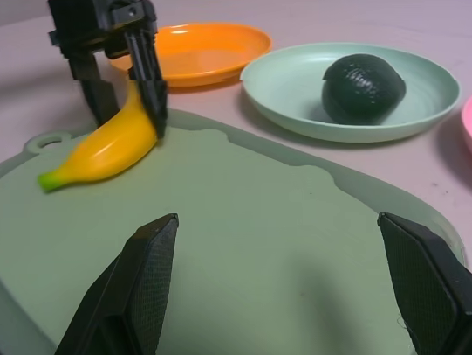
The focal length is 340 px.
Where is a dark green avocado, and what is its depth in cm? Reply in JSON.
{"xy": [364, 87], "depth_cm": 25.6}
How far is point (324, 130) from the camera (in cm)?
25.6
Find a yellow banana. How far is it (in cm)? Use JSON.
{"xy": [124, 140], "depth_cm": 25.3}
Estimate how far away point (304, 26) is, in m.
0.497
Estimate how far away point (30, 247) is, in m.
0.193
